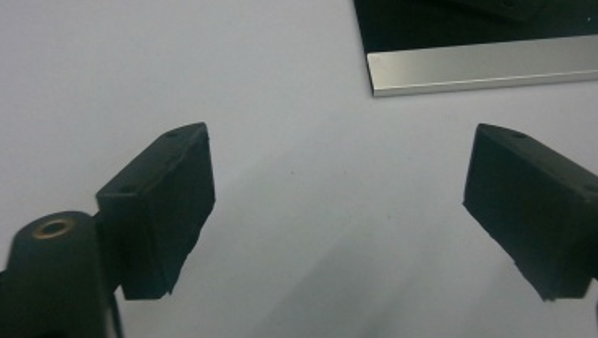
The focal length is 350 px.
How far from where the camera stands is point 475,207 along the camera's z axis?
0.323 ft

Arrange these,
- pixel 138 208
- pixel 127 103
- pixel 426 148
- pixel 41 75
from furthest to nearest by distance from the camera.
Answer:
pixel 41 75 → pixel 127 103 → pixel 426 148 → pixel 138 208

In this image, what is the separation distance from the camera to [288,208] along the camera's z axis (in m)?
0.157

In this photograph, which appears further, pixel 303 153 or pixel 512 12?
pixel 512 12

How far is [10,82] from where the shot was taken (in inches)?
9.17

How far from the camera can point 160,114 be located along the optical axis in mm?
201

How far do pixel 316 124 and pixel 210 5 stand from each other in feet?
0.493

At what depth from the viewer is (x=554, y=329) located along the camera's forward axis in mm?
117

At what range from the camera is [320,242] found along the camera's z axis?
145mm

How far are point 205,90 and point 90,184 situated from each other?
0.079m

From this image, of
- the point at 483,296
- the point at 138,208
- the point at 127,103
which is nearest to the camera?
the point at 138,208

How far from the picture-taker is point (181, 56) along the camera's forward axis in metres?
0.233

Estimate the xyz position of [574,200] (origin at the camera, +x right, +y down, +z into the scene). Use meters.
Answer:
(0.055, 0.006, 0.067)

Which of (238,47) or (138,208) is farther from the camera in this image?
(238,47)

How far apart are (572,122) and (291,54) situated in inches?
6.28

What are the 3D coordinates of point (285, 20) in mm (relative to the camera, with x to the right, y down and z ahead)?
(-10, -104, 246)

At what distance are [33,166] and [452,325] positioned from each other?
209 mm

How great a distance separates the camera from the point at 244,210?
0.159 meters

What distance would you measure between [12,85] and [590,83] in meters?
0.345

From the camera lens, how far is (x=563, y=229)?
0.230 ft

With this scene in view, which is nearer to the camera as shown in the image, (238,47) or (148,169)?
(148,169)

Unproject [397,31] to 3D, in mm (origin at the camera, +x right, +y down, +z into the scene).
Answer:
(64, -89, 223)

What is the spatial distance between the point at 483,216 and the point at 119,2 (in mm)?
307
